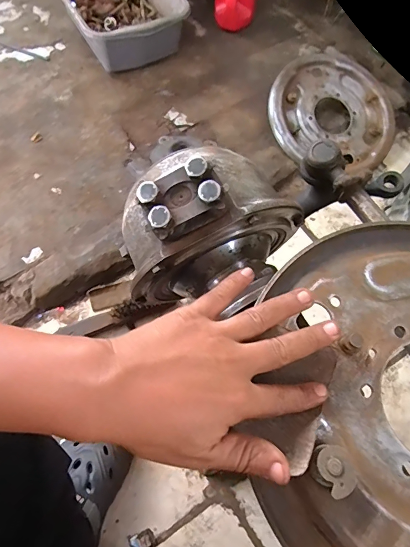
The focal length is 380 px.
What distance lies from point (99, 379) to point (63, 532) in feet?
1.104

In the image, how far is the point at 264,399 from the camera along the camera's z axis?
0.819 feet

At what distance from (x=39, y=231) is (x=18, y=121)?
0.295m

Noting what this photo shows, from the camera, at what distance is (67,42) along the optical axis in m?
0.932

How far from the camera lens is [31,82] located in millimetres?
875

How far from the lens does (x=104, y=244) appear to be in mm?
712

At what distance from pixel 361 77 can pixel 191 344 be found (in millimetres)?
852

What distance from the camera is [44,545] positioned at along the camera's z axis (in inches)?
15.20

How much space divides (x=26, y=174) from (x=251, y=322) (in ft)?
2.284

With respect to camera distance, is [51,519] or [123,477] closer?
[51,519]

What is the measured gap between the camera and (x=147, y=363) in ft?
0.717

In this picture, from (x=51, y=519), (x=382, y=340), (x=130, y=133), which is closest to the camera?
(x=382, y=340)

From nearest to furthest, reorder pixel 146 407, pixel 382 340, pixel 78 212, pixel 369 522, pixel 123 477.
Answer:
pixel 146 407 < pixel 369 522 < pixel 382 340 < pixel 123 477 < pixel 78 212

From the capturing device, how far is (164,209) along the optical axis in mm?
301

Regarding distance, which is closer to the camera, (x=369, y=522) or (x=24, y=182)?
(x=369, y=522)

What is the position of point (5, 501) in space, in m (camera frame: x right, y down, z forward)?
(-0.171, 0.195, 0.324)

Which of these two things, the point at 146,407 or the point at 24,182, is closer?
the point at 146,407

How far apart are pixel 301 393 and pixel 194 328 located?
0.092 meters

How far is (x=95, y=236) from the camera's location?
72.3cm

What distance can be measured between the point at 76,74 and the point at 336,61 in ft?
1.965

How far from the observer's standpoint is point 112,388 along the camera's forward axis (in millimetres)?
205

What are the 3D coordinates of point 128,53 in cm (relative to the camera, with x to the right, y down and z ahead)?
(-17.1, -49.1, 84.3)

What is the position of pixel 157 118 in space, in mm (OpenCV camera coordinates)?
(-109, -353, 859)
